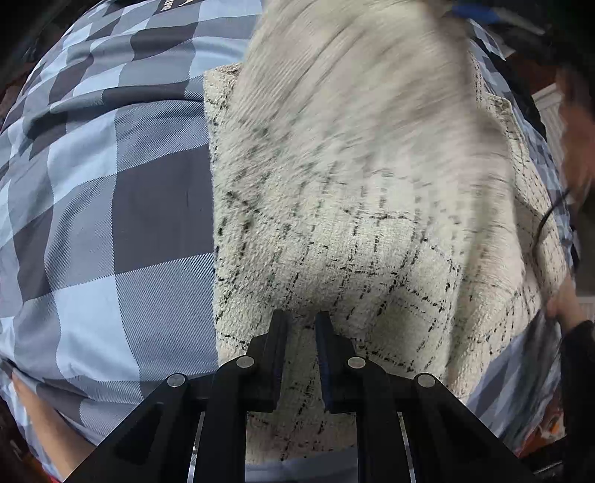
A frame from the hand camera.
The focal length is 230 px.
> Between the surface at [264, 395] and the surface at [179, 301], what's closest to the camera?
The surface at [264, 395]
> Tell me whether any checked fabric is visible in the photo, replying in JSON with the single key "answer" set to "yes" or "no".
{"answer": "yes"}
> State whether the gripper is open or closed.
Slightly open
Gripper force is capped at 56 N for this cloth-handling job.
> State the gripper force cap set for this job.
The gripper force is capped at 56 N.
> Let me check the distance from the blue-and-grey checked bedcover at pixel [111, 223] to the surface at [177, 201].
5.9cm
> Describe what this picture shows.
A black two-fingered gripper is positioned over a cream cloth with black dashed markings, which lies on blue and grey checked fabric, with part of the cloth blurred.
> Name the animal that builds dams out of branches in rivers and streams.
The beaver
